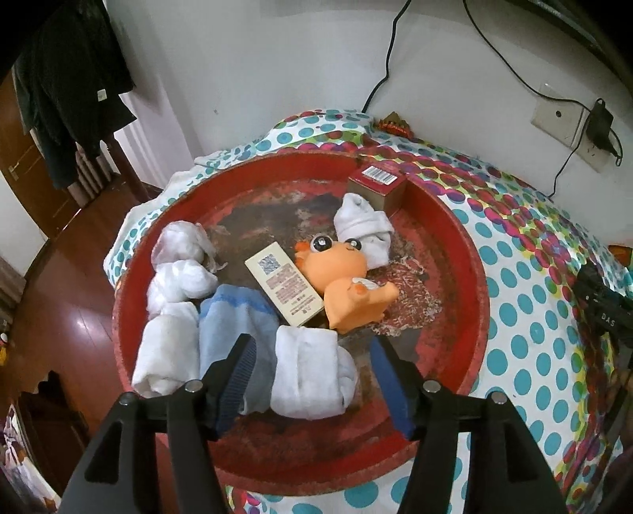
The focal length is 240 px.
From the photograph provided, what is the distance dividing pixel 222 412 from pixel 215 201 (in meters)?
0.259

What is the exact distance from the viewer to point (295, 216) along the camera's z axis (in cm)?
25.5

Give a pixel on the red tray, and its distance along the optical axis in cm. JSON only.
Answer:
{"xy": [471, 252], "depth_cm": 16.9}

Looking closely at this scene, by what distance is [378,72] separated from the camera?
296mm

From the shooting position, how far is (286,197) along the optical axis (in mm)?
274

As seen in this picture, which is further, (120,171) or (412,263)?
(120,171)

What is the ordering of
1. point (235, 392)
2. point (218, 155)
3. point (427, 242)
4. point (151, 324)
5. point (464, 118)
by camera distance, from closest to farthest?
point (235, 392)
point (151, 324)
point (427, 242)
point (464, 118)
point (218, 155)

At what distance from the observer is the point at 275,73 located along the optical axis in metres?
0.383

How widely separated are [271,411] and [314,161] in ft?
0.859

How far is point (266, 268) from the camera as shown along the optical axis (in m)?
0.170

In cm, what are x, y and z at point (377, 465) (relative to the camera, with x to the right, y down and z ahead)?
(3.5, 10.5, 9.8)

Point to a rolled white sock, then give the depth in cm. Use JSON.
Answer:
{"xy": [312, 375], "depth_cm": 12.3}

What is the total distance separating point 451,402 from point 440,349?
0.389ft

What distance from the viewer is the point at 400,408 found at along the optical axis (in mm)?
70

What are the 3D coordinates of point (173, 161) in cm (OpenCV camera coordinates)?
(-64.3, -51.3, 90.0)

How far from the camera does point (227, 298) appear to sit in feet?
0.567

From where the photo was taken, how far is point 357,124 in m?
0.337

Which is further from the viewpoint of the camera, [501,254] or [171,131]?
[171,131]

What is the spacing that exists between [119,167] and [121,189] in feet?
4.140
